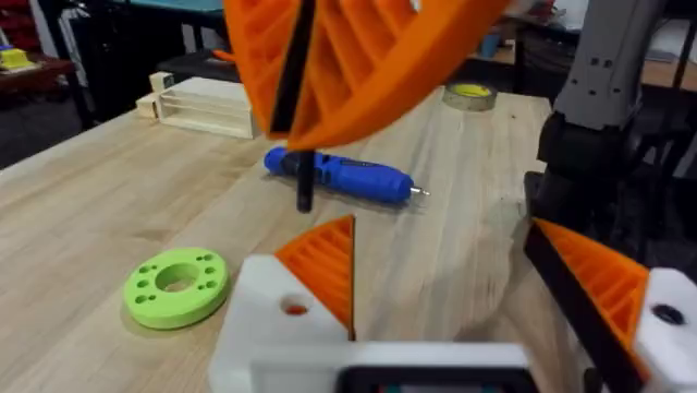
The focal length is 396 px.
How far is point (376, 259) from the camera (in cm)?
42.0
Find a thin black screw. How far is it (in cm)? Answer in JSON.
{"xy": [305, 179], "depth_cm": 12.0}
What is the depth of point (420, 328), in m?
0.35
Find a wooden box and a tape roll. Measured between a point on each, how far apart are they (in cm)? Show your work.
Wooden box: pixel (207, 106), depth ≈ 66.6 cm
Tape roll: pixel (469, 97), depth ≈ 79.2 cm
Offset in the image plane ≈ 48.2 cm
Depth offset = 79.2 - 66.6 = 12.6 cm
Total distance = √(offset in the image plane² + depth offset²) = √(48.2² + 12.6²) = 49.8 cm
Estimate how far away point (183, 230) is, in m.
0.45
